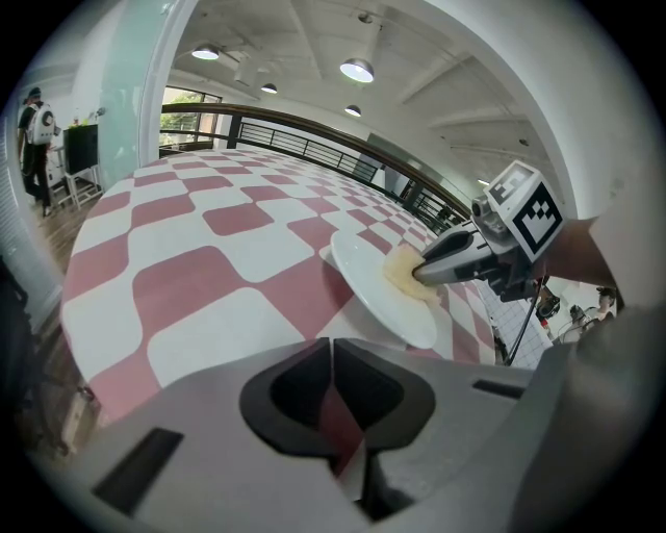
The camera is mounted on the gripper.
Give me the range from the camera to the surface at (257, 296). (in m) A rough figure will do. Roughly 0.12 metres from the viewpoint.
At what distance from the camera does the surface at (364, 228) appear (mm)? It's roughly 310 millimetres from the lens.
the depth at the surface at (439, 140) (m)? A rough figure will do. The camera is 3.97 metres from the surface at (439, 140).
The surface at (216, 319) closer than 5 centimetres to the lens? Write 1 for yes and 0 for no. 0
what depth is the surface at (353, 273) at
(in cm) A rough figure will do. 17 centimetres, roughly.
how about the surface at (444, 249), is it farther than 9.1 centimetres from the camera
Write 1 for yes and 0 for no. 1
